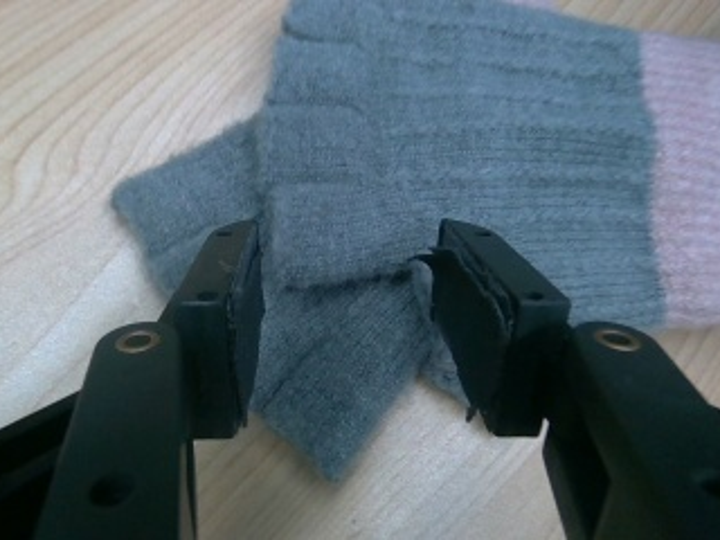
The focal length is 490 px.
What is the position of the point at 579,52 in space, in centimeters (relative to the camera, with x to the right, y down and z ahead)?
(5.9, -5.9, 13.8)

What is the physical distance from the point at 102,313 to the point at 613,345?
11.0cm

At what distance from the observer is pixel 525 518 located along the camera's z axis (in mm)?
125

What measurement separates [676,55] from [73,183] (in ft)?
0.55

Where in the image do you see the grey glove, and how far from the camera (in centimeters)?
[469, 169], 11.9 centimeters

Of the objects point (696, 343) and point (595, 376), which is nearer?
point (595, 376)

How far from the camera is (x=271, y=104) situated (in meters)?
0.13

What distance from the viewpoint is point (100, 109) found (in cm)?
13.4

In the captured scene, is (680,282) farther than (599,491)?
Yes

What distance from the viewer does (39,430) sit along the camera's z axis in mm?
63

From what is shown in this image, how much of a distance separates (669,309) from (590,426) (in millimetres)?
80

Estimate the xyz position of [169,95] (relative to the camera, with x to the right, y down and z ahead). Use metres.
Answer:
(-0.057, -0.052, 0.141)

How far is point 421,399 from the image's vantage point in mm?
128

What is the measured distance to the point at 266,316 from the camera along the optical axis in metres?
0.10

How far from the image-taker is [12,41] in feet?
0.44

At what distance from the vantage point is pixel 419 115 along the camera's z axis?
0.13 metres

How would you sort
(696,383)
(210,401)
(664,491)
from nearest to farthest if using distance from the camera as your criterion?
1. (664,491)
2. (210,401)
3. (696,383)

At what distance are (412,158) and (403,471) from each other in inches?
3.04
